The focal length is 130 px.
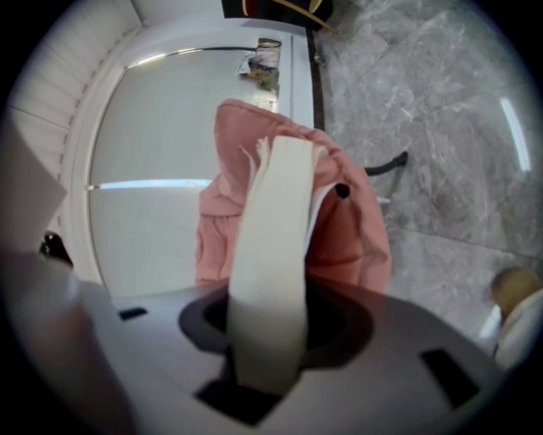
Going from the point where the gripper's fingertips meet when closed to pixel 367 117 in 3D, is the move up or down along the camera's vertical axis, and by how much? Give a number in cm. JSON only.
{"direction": "up", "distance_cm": 51.6}

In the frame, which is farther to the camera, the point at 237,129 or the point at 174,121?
the point at 174,121

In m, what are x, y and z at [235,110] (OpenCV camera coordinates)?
(-0.065, -0.169, 0.172)

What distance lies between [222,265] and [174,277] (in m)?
0.757

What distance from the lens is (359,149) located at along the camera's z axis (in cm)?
53.6

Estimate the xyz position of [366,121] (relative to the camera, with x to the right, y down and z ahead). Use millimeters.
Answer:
(448, -444, 456)

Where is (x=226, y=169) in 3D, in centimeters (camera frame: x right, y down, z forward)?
(-10.1, -9.3, 25.3)

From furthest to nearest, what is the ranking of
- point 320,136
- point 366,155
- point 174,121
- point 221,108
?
point 174,121 > point 366,155 > point 221,108 > point 320,136

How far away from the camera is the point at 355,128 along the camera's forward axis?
0.538 metres

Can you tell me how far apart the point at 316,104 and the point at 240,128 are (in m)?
1.038

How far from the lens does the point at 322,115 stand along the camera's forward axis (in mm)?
827

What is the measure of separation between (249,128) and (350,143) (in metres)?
0.668

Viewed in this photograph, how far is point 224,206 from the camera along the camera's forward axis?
0.552 metres

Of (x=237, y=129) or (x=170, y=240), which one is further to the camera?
(x=170, y=240)

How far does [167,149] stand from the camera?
77.0 cm

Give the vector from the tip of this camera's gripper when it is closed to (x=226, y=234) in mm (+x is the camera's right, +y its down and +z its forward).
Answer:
(-233, 49, 497)

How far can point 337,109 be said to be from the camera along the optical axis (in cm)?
66.4

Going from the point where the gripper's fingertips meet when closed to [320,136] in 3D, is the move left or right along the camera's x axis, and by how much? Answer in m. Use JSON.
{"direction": "right", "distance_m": 0.064}

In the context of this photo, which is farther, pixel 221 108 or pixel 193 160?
pixel 193 160

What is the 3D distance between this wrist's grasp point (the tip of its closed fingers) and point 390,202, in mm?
541

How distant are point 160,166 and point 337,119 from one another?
1340 millimetres

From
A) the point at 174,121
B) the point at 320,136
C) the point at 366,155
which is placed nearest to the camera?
the point at 320,136

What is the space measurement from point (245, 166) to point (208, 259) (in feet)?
1.800

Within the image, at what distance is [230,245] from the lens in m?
0.591

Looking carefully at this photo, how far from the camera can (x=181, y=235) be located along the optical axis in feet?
2.827

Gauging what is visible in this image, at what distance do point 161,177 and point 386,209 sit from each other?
1405 millimetres

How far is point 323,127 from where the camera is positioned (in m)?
0.841
